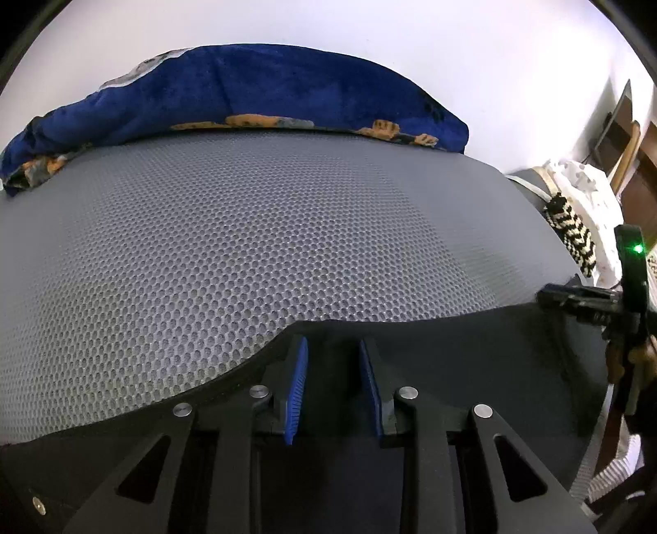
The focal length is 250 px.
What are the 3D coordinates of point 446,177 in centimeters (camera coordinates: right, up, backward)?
(17.4, 14.7, -32.8)

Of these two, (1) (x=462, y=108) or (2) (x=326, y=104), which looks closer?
(2) (x=326, y=104)

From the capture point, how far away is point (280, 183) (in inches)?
8.17

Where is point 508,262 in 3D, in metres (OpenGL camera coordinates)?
(0.208, 0.015, -0.242)

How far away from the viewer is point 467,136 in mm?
402

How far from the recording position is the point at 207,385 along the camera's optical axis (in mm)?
98

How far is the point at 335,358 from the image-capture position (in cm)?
12.0

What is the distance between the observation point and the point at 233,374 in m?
0.105

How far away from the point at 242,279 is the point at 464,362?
150 millimetres

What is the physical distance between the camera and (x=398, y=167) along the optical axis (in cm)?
29.2

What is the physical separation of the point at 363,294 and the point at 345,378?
0.200ft

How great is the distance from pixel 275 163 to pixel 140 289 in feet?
0.555

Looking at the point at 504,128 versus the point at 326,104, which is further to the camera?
the point at 504,128

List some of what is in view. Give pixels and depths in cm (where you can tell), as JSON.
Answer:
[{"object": "dark grey pants", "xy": [472, 370], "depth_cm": 13.9}, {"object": "grey mesh mattress", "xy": [246, 230]}, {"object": "black-and-white zigzag cloth", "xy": [573, 230]}]

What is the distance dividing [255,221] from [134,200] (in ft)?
0.369

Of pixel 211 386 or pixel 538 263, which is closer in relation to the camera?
pixel 211 386

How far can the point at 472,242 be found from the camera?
23.9 centimetres

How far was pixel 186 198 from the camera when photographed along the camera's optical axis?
17.0 cm
